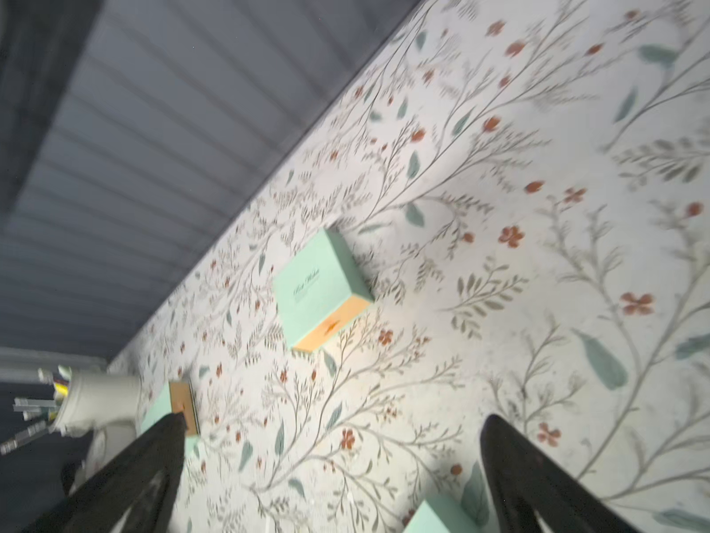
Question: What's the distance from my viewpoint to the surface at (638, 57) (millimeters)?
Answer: 228 millimeters

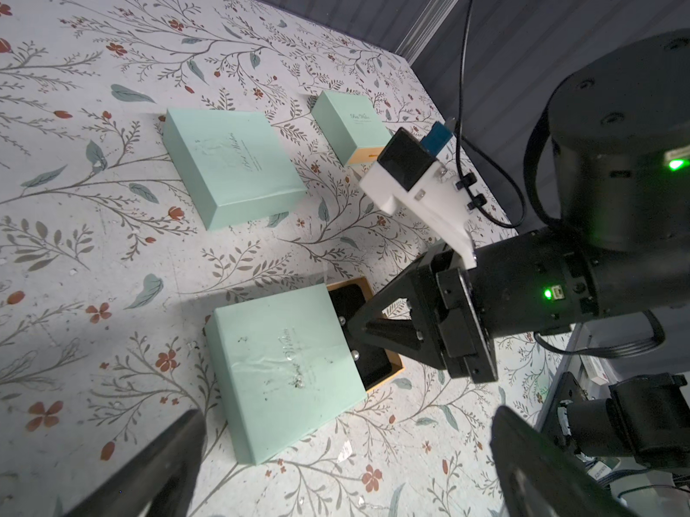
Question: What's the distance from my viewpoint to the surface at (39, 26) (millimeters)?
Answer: 243 millimeters

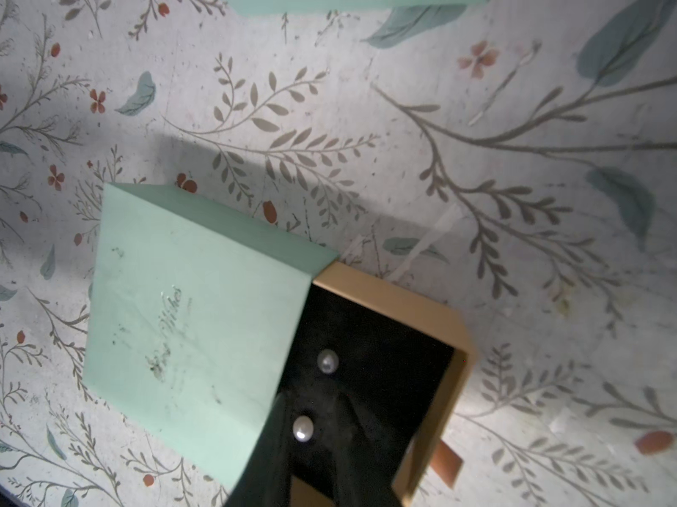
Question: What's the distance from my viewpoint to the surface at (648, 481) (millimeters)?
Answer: 109 millimeters

